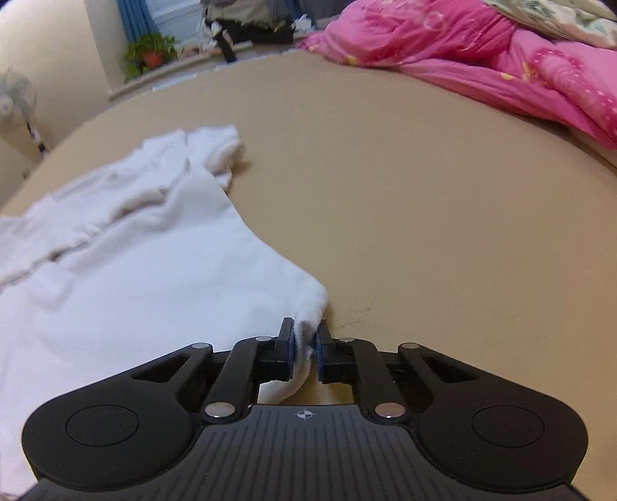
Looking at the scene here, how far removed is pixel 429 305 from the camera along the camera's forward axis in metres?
0.176

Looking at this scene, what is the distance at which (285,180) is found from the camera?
0.296 m

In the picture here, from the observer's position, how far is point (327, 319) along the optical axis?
0.579ft

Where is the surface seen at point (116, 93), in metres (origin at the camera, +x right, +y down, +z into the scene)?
(-1.299, -1.108, 1.353)

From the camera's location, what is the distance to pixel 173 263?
0.622 ft

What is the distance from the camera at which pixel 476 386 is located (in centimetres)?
6.2

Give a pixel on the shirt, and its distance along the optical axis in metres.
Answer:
(135, 269), 0.189 metres

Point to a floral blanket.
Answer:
[558,15]

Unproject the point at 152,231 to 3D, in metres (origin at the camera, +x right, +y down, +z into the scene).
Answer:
(-0.132, -0.023, 0.213)

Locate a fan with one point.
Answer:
[15,103]

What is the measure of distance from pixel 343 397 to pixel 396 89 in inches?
23.70

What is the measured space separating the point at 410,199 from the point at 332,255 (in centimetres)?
10.0

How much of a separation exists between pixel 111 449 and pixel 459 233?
0.250 metres

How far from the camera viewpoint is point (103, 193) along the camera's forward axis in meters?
0.270

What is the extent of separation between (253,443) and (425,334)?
0.460 feet

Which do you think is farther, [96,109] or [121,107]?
[96,109]

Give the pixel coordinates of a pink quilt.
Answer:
(481,65)

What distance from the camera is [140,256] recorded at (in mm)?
198

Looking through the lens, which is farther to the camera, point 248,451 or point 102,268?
point 102,268

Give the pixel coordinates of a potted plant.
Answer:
[150, 53]

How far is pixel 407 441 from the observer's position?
0.047 metres

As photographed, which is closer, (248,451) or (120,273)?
(248,451)
